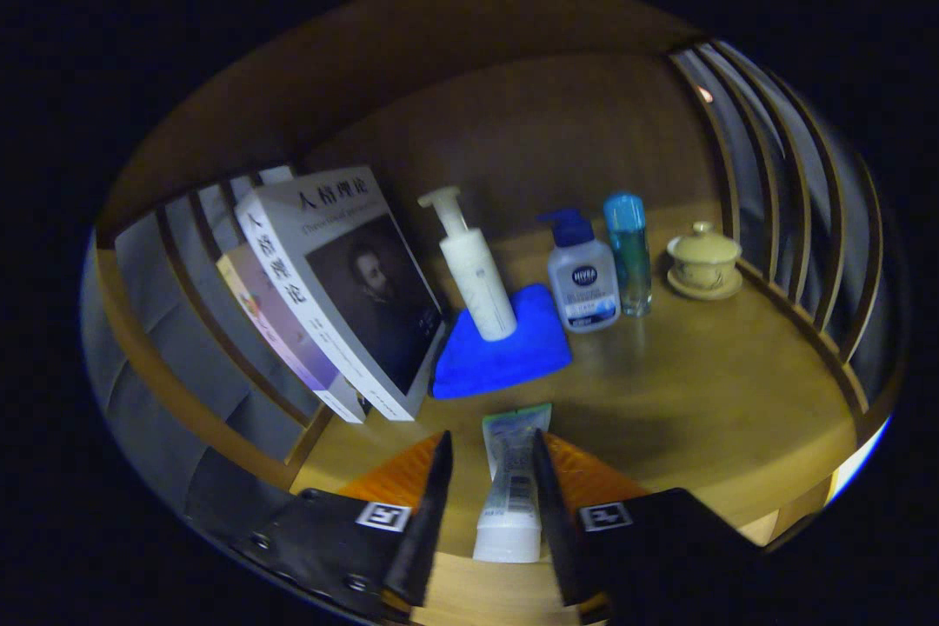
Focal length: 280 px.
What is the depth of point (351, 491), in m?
0.079
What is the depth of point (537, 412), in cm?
21.1
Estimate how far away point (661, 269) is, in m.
0.320
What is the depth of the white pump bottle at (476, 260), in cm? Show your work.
Real size ≈ 4.3 cm
Edge pixels: (450, 273), (492, 254)
Size in the image = sqrt((492 - 450)^2 + (273 - 254)^2) = 46 px
Depth = focal length * real size / size in the image = 280 * 4.3 / 46 = 26.2 cm
